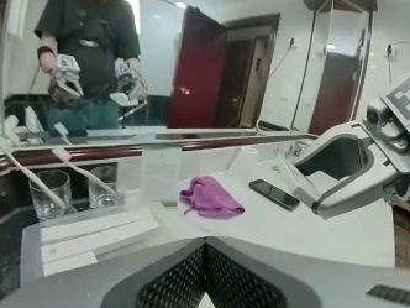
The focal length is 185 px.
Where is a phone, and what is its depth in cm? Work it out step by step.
Location: (275, 194)
Edge pixels: (251, 181), (297, 207)
Apparent span = √((297 - 251)² + (207 - 181)²) = 53 px
True span ≈ 16.9 cm
Depth = focal length × true span / apparent span = 185 × 16.9 / 53 = 59.0 cm
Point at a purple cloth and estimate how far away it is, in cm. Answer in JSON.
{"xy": [213, 197], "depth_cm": 45.9}
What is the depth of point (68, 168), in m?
0.346
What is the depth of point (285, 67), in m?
1.555
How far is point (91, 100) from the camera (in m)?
0.858
